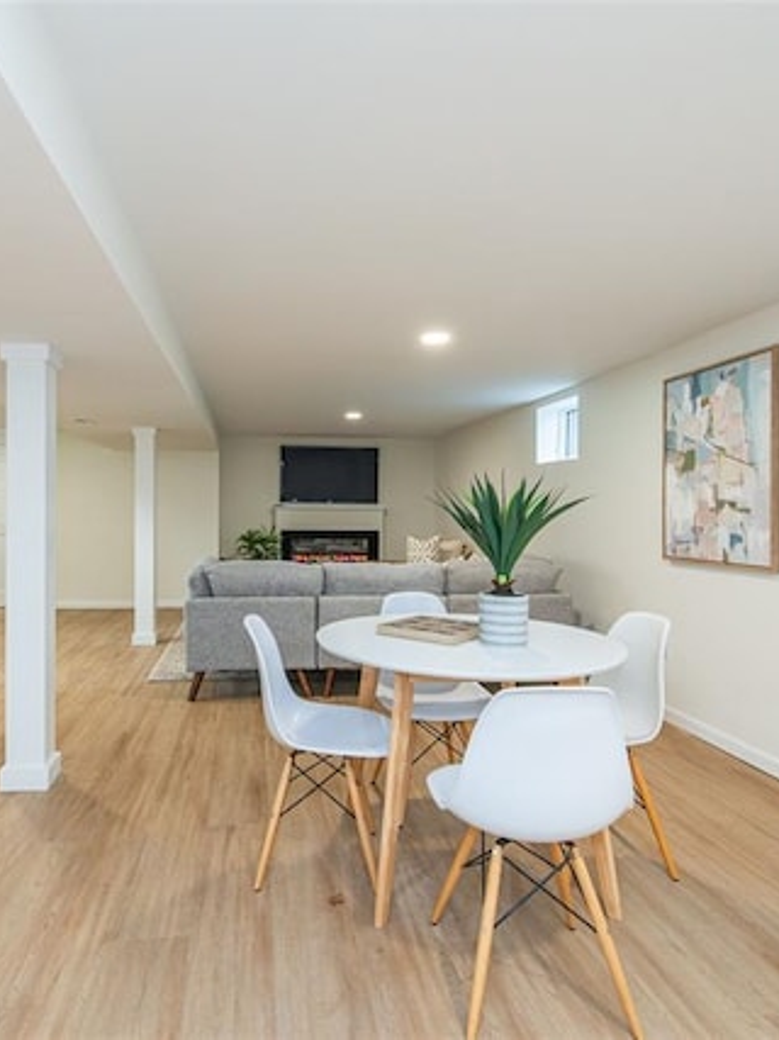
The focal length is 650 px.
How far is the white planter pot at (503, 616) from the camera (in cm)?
213.1
